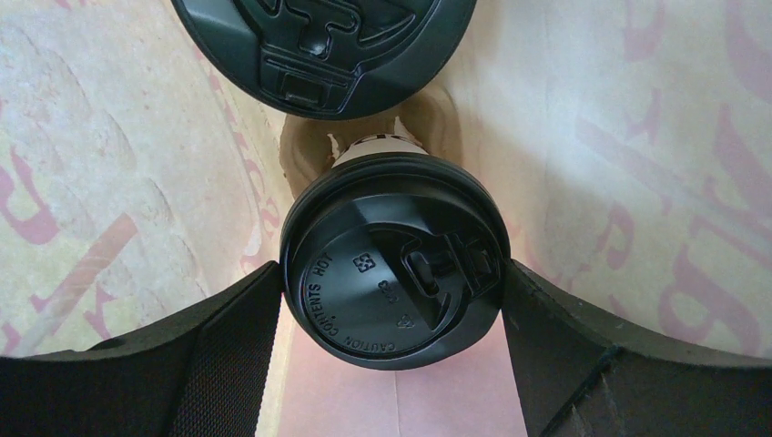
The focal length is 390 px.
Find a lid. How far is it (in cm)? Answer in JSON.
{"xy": [395, 241], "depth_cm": 12.4}
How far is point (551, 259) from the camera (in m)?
0.26
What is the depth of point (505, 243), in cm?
13.7
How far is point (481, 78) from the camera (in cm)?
22.7
